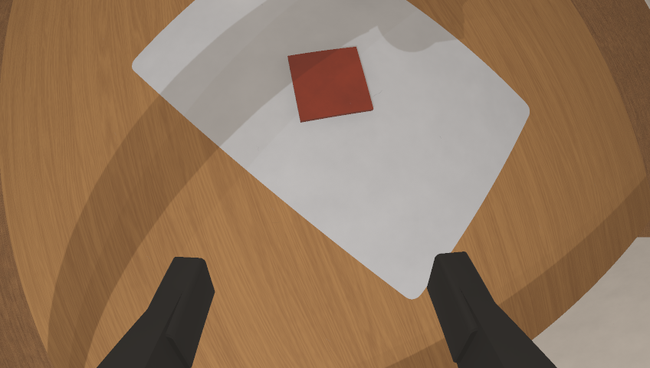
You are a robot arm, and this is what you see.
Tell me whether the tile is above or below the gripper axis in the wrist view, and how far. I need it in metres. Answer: up by 0.01 meters
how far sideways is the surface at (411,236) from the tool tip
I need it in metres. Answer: right by 0.11 meters
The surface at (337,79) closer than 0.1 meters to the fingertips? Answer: nope
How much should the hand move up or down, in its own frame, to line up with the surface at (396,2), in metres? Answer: up by 0.13 meters
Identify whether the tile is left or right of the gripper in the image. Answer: right
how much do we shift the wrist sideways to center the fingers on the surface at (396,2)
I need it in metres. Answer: right by 0.12 meters
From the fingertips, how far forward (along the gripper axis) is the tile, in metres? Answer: 0.31 meters
